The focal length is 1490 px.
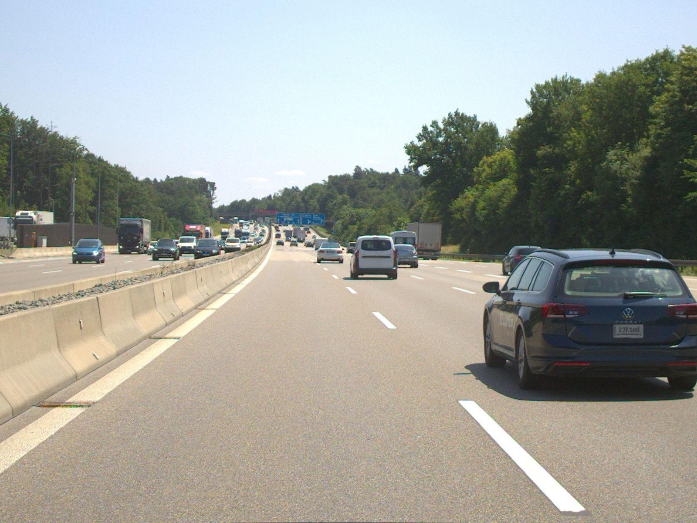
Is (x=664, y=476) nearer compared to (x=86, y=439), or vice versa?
(x=664, y=476)

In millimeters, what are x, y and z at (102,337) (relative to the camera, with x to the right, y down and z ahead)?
(-3035, 936, 18386)

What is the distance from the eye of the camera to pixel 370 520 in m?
8.26

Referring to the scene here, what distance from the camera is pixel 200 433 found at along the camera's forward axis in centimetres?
1204

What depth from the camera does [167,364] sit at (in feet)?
61.5

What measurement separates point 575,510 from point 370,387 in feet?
24.1

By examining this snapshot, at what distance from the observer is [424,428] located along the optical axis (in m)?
12.4

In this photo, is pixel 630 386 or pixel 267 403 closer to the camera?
pixel 630 386

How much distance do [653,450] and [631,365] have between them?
6.39ft

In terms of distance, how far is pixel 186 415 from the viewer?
1307 cm

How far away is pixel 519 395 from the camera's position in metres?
15.0

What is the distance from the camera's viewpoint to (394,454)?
10.8 m

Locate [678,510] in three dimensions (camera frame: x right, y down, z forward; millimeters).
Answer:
(1904, 1427, 8633)

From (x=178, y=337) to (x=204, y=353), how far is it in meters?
3.45

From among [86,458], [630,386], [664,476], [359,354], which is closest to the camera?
[664,476]

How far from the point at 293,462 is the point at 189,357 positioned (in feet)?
30.7

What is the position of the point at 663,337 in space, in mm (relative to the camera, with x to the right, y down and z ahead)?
(2737, 658, 13019)

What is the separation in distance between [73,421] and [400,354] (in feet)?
27.0

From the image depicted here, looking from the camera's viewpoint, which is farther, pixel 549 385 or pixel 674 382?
pixel 549 385

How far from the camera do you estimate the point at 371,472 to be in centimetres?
1014

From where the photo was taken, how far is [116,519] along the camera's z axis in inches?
324

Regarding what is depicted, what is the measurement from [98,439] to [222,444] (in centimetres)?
107

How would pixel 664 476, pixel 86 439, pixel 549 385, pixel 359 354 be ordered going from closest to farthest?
pixel 664 476 → pixel 86 439 → pixel 549 385 → pixel 359 354
